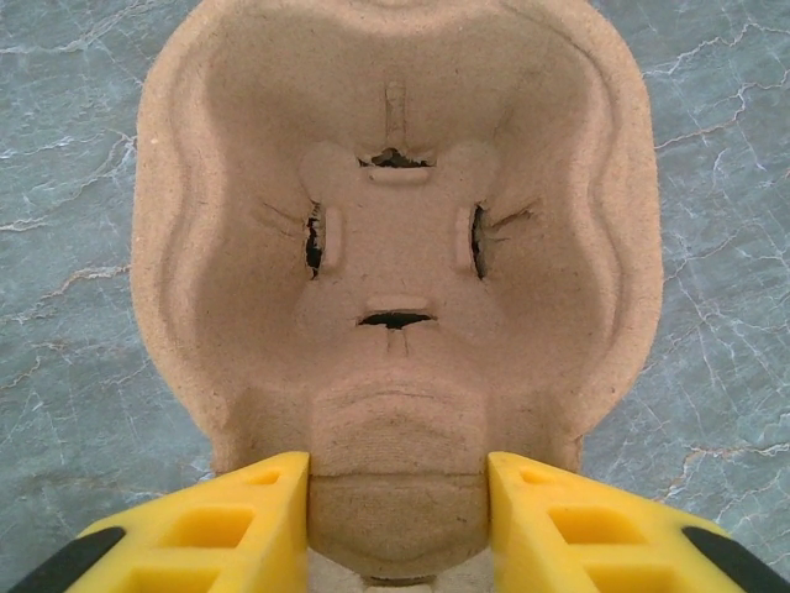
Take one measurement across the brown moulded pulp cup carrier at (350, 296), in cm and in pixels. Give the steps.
Real size ≈ 10.3 cm
Opposite edges: (132, 296), (661, 296)
Size in the image = 661 − 132 = 529 px
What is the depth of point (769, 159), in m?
0.21
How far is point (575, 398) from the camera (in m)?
0.10
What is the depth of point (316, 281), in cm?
13.4
